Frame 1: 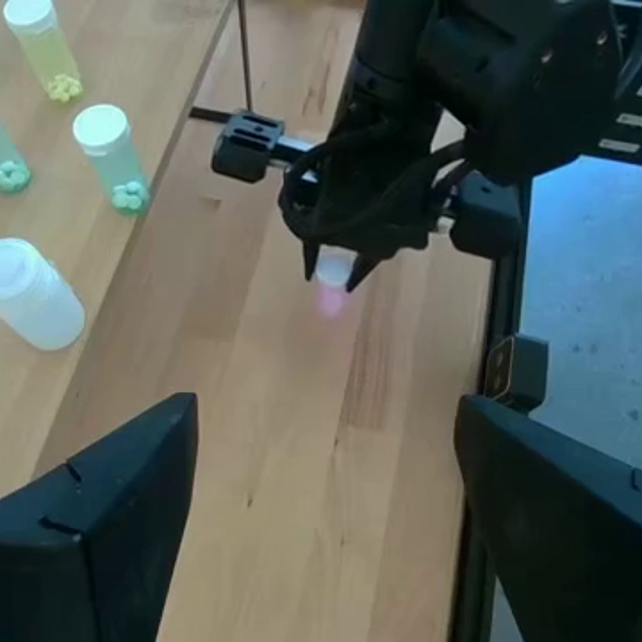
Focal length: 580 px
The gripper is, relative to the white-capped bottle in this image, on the right.
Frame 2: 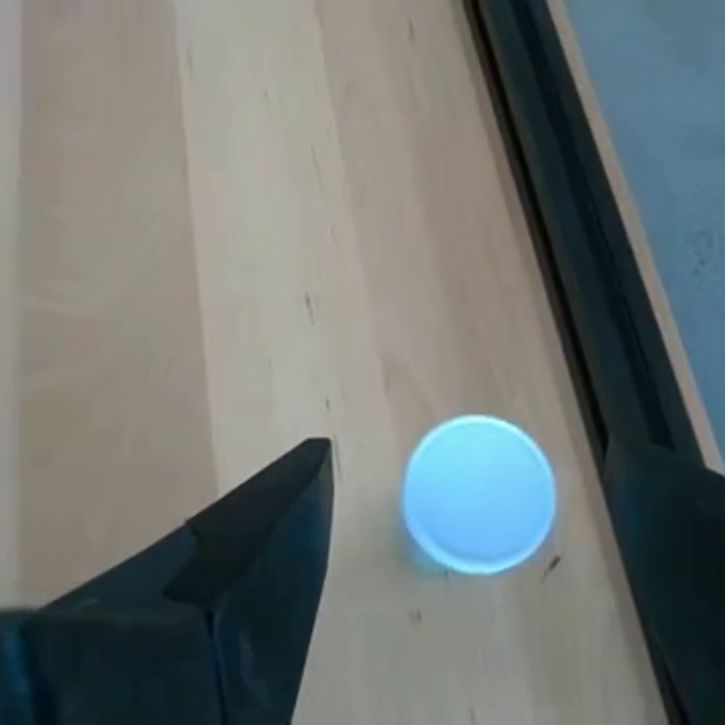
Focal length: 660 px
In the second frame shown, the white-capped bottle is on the right.
